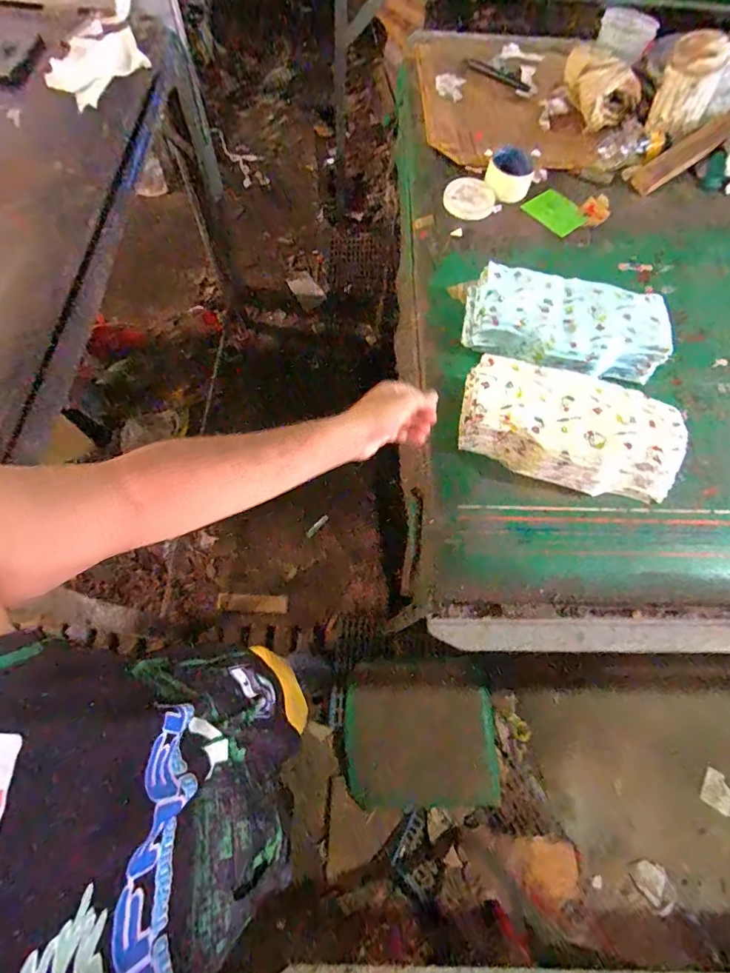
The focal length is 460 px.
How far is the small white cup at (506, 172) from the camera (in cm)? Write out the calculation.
Opposite edges: (510, 146), (509, 204)
Actual span: about 10.7 cm
Span in the image = sqrt((510 - 509)^2 + (204 - 146)^2) = 58 px
Distance = focal length * actual span / span in the image = 460 * 10.7 / 58 = 84.9 cm
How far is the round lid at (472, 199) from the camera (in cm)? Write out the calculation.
Opposite edges: (442, 199), (496, 199)
Actual span: about 10.0 cm
Span in the image = 496 - 442 = 54 px
Distance = focal length * actual span / span in the image = 460 * 10.0 / 54 = 85.2 cm
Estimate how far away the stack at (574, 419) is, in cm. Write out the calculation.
Opposite edges: (462, 398), (684, 461)
Actual span: about 32.8 cm
Span in the image = sqrt((684 - 462)^2 + (461 - 398)^2) = 231 px
Distance = focal length * actual span / span in the image = 460 * 32.8 / 231 = 65.3 cm
